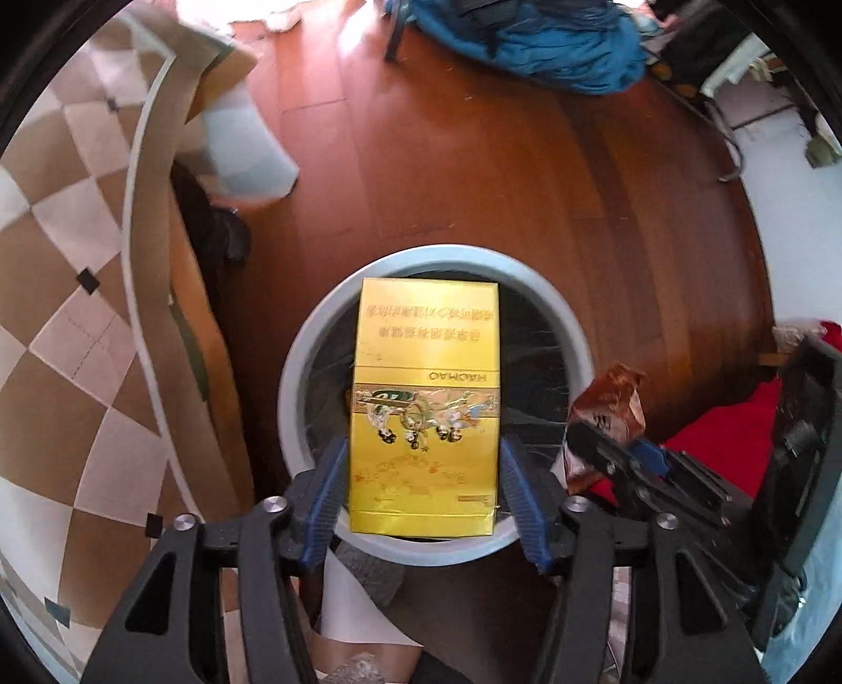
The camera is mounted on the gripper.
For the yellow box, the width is 5 cm.
